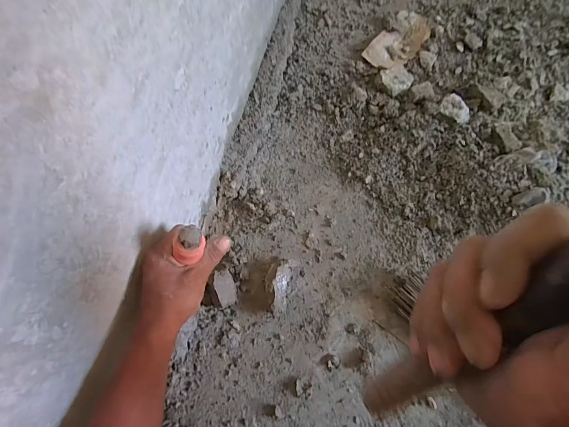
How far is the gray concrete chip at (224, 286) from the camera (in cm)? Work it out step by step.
Edges: (216, 270), (228, 306)
Actual size ~ 5.7 cm
Size in pixels = sqrt((228 - 216)**2 + (306 - 270)**2) = 38 px
Focal length ~ 330 px
Distance from the camera = focal length * actual size / size in pixels = 330 * 5.7 / 38 = 49.5 cm
